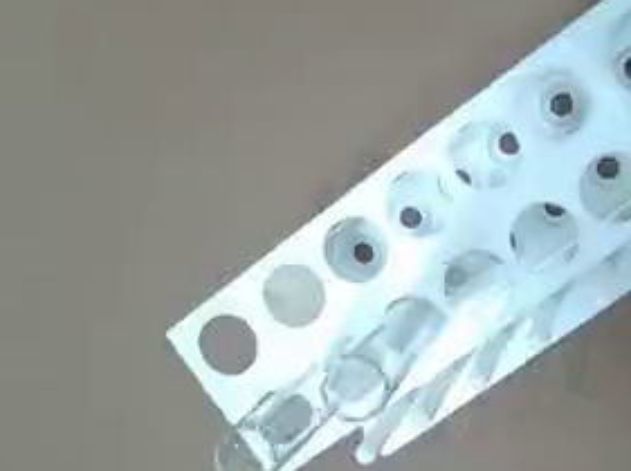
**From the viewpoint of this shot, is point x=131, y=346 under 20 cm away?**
No

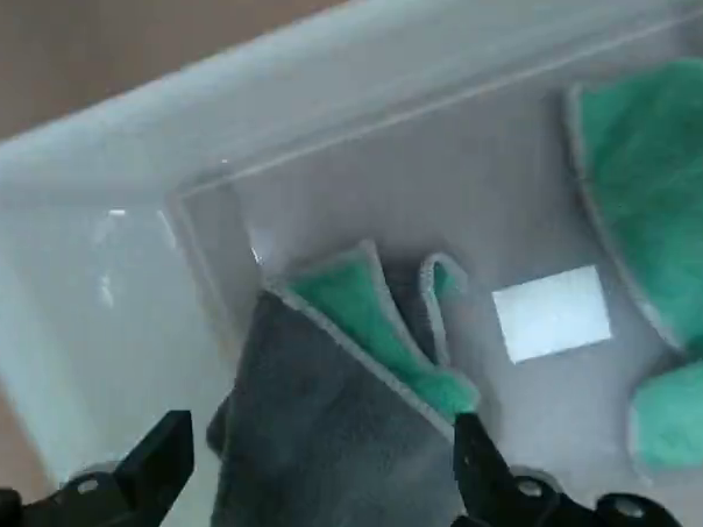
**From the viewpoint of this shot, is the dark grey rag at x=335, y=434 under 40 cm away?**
Yes

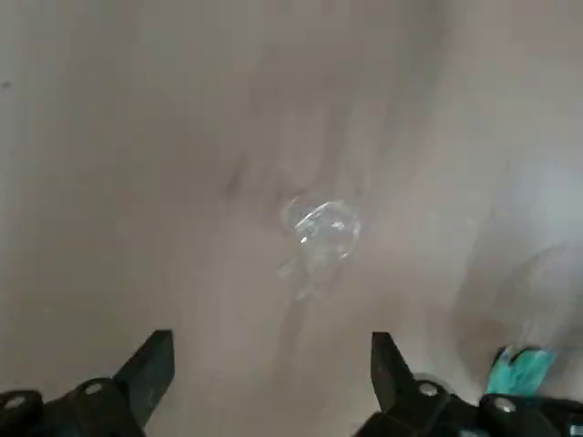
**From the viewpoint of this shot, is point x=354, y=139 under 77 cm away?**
Yes

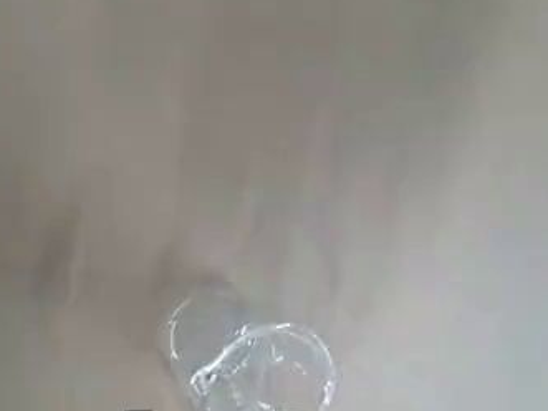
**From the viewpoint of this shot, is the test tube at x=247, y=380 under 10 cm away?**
No

